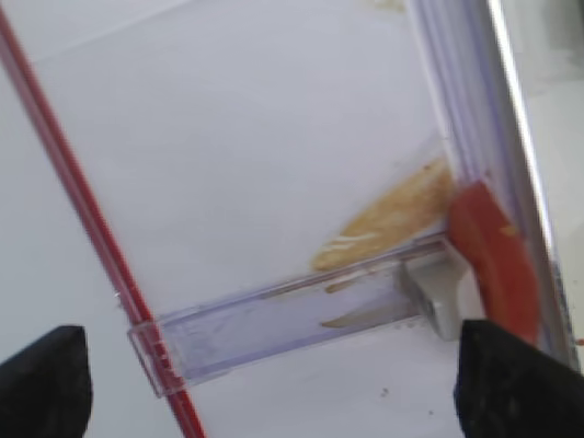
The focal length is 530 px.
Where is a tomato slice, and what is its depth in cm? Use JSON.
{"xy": [480, 230], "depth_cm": 19.6}
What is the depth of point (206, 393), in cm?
27.4
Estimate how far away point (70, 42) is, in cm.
22.2
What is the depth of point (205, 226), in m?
0.245
